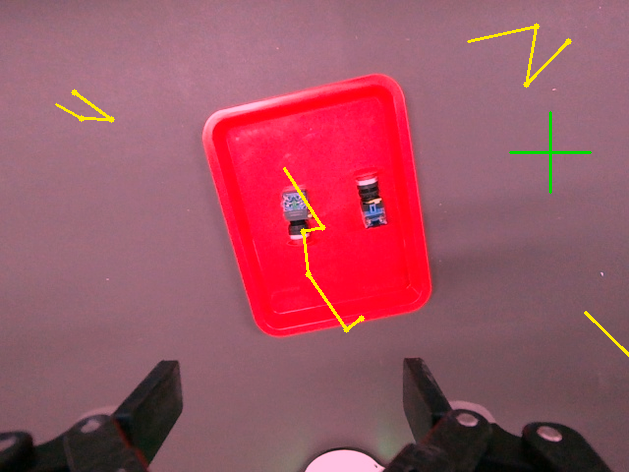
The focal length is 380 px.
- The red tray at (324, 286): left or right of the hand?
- right
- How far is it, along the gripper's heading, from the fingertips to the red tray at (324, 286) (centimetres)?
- 41.6 cm
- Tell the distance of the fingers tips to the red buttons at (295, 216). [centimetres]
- 36.4 cm
